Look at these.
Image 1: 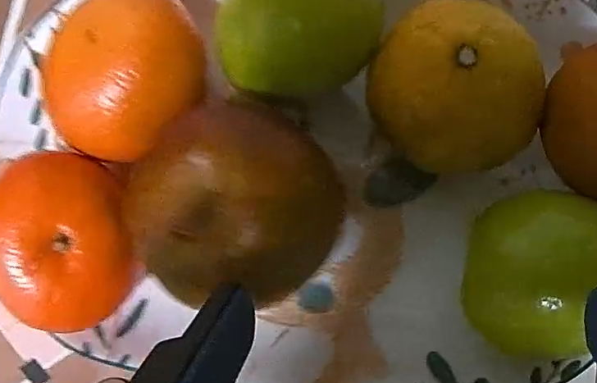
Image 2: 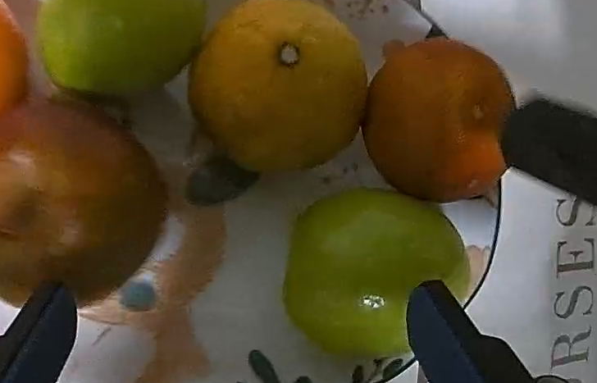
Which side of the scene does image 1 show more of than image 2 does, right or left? left
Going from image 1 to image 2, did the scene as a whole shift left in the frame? yes
